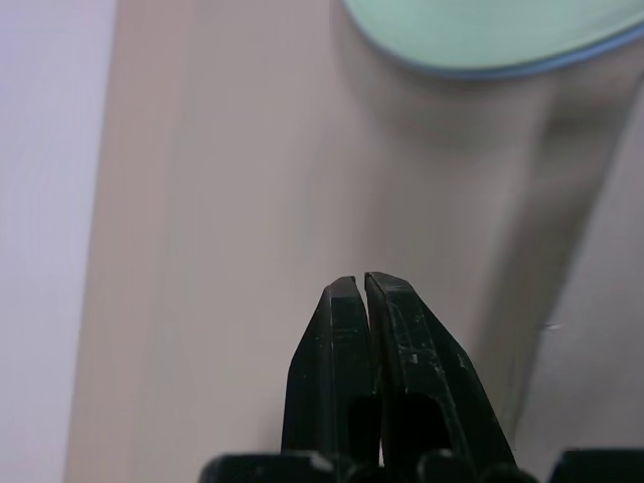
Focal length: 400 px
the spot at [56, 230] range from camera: 47.8 cm
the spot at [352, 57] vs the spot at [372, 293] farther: the spot at [352, 57]
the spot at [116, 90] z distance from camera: 45.9 cm
